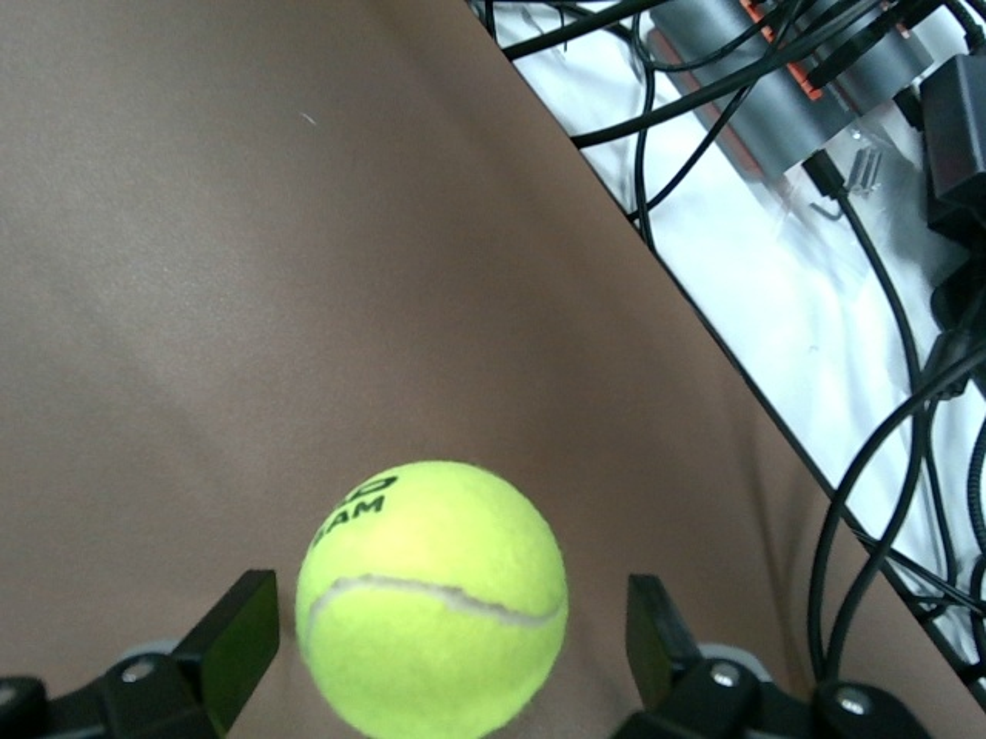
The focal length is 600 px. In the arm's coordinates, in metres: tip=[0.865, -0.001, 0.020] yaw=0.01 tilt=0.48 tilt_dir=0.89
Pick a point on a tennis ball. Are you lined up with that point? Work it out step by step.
Tennis ball: pixel (433, 601)
Where the gripper would land: (457, 588)
Gap right in the image ≈ -0.017 m
Gap up in the image ≈ 0.003 m
Image right, in the arm's axes = (cos(yaw), sin(yaw)) = (cos(0.01), sin(0.01)) = (1.000, 0.010)
Image up, in the arm's axes = (-sin(yaw), cos(yaw)) = (-0.010, 1.000)
Move = gap right × image right + gap up × image up = -0.017 × (1.000, 0.010) + 0.003 × (-0.010, 1.000) = (-0.017, 0.003) m
Goal = tip + move = (0.865, -0.001) + (-0.017, 0.003) = (0.848, 0.002) m
Distance to move = √((-0.017)² + 0.003²) = 0.017 m
Lined up (within 0.02 m)? 0.017 < 0.02, so yes
